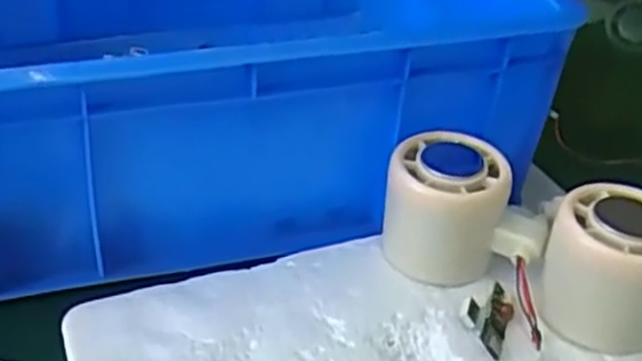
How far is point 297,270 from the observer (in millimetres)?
410

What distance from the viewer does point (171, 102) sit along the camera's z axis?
1.149 ft

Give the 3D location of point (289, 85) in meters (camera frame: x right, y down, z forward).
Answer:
(-0.014, -0.043, 0.370)

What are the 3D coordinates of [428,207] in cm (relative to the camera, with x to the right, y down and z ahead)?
(4.9, 1.2, 38.3)

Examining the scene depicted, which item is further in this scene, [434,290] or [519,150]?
[519,150]

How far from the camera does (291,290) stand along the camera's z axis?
0.396 meters

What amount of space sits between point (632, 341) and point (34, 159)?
27.3 centimetres

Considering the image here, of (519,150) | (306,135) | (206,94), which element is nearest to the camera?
(206,94)

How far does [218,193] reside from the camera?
0.408 metres

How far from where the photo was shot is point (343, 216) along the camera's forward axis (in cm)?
44.2

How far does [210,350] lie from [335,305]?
6.3 cm

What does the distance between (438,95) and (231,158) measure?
10.5 cm

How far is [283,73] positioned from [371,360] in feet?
0.430

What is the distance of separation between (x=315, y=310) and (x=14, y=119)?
0.522ft

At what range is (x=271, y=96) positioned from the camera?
366mm

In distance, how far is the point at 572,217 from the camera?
1.214 ft

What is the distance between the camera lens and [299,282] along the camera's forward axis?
0.401 meters

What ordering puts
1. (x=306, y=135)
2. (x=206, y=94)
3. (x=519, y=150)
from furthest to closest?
1. (x=519, y=150)
2. (x=306, y=135)
3. (x=206, y=94)

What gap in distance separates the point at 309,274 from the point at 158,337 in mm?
81

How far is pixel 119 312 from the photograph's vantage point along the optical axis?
0.382 metres

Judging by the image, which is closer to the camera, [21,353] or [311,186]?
[21,353]

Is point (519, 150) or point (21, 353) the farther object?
point (519, 150)

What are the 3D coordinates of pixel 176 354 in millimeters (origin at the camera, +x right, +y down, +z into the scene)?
(-63, 76, 360)
